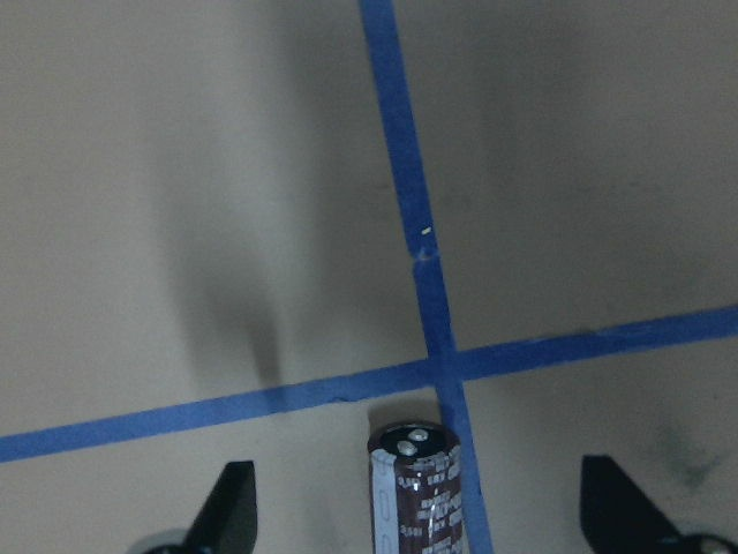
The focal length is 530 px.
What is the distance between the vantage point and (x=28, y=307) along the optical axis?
19.0 centimetres

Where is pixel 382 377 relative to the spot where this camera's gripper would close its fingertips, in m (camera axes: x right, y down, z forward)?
(-0.009, -0.022, 0.029)

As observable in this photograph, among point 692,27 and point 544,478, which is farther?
point 544,478

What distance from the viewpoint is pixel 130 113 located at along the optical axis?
0.578ft

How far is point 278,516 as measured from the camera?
20.0cm

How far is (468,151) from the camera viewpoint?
6.85 inches

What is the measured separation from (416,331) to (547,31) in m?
0.105

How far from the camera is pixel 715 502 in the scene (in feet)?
0.633

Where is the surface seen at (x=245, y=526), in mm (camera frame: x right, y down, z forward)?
(-32, 63, 134)

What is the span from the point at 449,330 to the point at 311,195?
0.066 meters

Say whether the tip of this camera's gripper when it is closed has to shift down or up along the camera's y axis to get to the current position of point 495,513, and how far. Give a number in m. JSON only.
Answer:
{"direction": "down", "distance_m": 0.029}

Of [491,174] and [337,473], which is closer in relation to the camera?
[491,174]

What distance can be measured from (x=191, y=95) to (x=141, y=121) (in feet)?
0.064

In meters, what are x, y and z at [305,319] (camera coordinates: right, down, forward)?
(-0.024, 0.015, 0.187)

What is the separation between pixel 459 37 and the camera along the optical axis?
16.8 centimetres

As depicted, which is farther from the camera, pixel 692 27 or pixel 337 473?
pixel 337 473

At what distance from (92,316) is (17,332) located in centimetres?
2.9

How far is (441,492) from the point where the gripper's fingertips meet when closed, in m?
0.012

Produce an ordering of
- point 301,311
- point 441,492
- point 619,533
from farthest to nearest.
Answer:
1. point 301,311
2. point 441,492
3. point 619,533

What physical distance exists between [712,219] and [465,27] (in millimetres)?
102

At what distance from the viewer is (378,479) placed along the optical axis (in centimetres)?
16.8

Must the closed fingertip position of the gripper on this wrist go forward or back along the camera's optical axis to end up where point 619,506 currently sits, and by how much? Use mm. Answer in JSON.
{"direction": "back", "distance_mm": 38}

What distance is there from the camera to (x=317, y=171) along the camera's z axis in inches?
6.98

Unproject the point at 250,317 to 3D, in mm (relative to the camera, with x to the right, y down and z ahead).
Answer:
(-43, 15, 187)

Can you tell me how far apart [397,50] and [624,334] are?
4.78 inches

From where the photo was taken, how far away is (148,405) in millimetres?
195

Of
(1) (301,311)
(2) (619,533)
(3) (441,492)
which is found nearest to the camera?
(2) (619,533)
